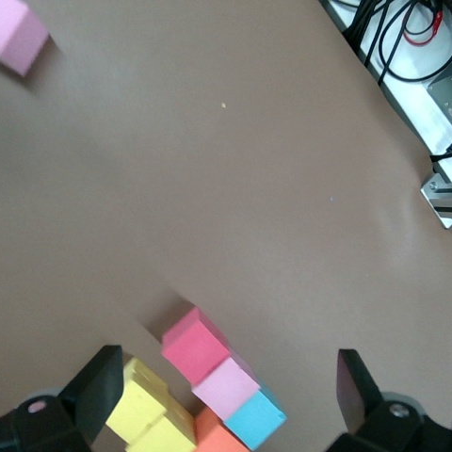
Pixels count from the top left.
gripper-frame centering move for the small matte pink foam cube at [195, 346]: 60 millimetres left, 100 millimetres down
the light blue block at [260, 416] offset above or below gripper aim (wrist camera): 200 millimetres down
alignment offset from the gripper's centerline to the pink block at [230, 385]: 19 millimetres left, 153 millimetres down
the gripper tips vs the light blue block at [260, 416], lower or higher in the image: higher
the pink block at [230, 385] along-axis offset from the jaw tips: 271 millimetres
